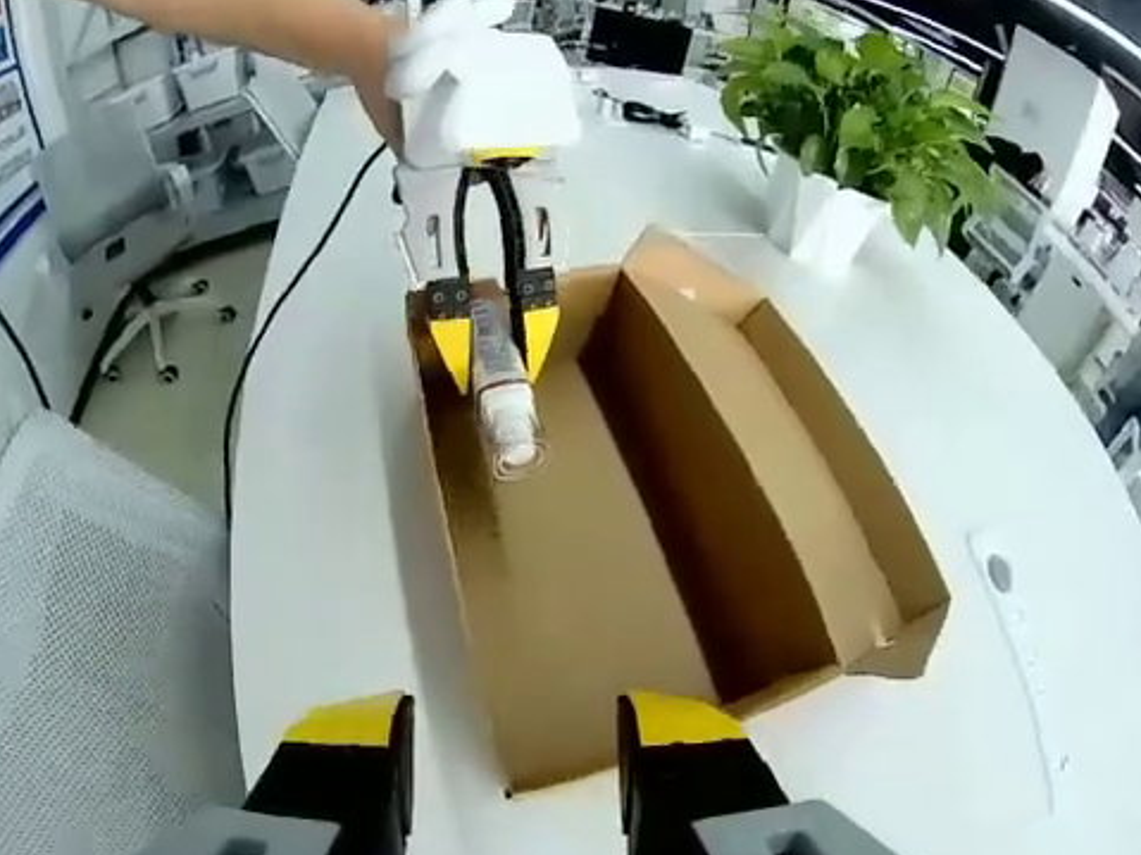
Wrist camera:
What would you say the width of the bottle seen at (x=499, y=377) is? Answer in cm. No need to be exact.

3 centimetres

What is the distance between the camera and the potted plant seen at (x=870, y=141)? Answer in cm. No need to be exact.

31 centimetres

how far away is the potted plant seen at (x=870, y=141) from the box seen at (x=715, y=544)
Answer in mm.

435 millimetres

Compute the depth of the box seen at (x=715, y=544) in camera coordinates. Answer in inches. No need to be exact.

11 inches

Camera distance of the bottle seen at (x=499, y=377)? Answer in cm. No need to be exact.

26 centimetres

